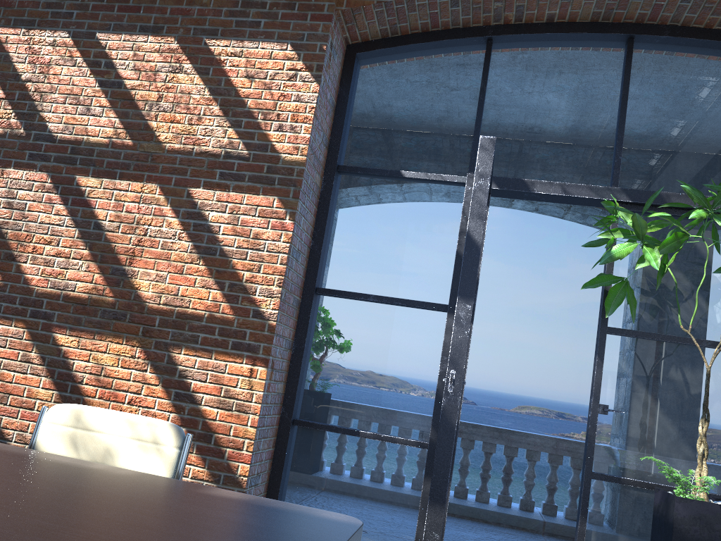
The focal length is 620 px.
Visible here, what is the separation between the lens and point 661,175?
12.3 feet

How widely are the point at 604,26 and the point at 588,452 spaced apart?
260 cm

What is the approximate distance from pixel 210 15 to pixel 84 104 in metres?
0.99

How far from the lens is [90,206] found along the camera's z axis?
12.6ft

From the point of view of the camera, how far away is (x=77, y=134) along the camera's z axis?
3.96m

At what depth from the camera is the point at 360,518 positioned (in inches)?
146

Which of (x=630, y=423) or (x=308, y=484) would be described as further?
(x=308, y=484)

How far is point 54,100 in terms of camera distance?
4.04m

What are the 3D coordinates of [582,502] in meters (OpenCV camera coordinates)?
(1.24, 1.16, 3.48)

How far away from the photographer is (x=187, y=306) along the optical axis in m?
3.62

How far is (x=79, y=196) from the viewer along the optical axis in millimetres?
3880

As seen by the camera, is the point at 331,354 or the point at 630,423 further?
the point at 331,354

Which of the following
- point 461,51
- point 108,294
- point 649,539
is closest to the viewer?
point 649,539

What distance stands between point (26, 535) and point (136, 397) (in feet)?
8.78

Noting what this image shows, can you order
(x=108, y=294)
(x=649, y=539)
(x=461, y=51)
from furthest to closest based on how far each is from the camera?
(x=461, y=51), (x=108, y=294), (x=649, y=539)

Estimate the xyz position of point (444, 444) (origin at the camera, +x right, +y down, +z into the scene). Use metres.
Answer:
(0.39, 0.69, 2.90)

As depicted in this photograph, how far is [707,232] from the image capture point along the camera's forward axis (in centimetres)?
365

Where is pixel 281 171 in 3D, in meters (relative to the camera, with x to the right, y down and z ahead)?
(-0.47, -0.73, 3.67)

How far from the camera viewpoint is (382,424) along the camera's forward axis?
3.79 m

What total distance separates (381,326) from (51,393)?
2003 mm

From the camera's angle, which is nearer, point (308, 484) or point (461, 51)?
point (308, 484)

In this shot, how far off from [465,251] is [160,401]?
1.91 meters

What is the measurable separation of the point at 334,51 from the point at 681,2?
205cm
